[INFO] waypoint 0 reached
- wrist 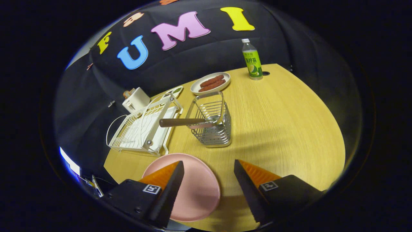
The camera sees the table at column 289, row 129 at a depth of 19.5 centimetres.
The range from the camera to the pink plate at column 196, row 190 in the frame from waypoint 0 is 17.1 centimetres.
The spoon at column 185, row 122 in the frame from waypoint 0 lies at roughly 17.7 centimetres from the camera.
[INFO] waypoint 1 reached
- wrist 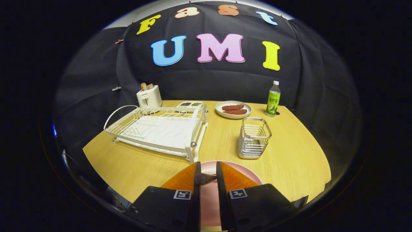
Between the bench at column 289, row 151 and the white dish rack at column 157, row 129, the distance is 53.2 centimetres.
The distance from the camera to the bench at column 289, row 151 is 26.9 centimetres.
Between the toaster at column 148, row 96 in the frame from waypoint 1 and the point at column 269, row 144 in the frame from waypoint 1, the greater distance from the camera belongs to the toaster at column 148, row 96 in the frame from waypoint 1.
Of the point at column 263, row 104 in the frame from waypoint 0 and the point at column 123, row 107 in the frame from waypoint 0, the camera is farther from the point at column 123, row 107 in the frame from waypoint 0.
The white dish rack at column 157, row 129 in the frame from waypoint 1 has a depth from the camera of 42.4 centimetres.
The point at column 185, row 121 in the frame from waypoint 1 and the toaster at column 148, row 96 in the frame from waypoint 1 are 28.3 centimetres apart.
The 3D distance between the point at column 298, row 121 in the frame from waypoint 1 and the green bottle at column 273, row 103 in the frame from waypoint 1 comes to 21.4 centimetres.
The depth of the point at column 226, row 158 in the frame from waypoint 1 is 28.2 centimetres.
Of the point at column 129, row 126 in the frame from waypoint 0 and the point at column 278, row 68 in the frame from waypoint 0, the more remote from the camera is the point at column 129, row 126 in the frame from waypoint 0.
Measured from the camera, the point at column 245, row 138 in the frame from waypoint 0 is 23.3 centimetres away.
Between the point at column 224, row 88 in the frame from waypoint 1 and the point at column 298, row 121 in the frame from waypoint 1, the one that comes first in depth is the point at column 298, row 121 in the frame from waypoint 1.
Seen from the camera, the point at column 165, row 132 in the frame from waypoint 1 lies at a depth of 39.8 centimetres.
